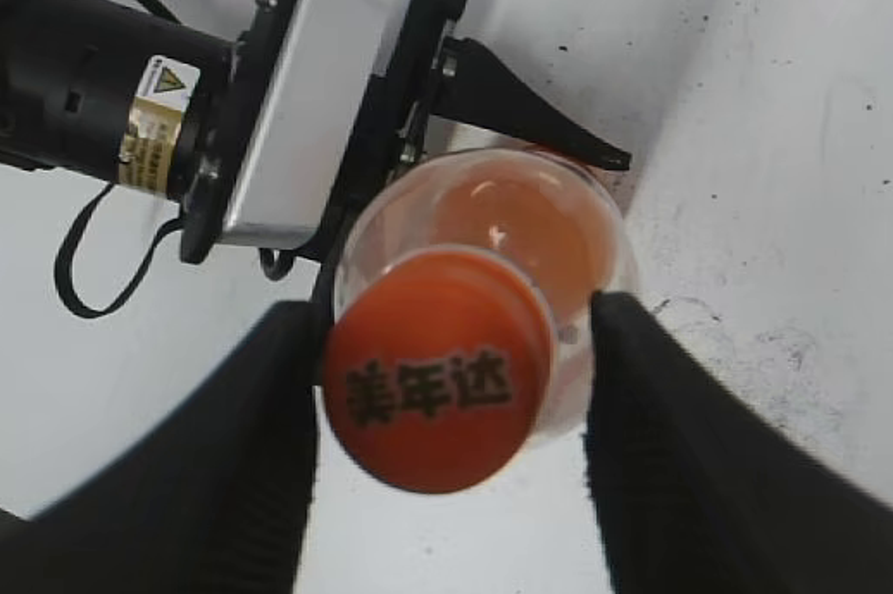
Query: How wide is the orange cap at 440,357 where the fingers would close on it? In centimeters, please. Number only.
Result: 3.3
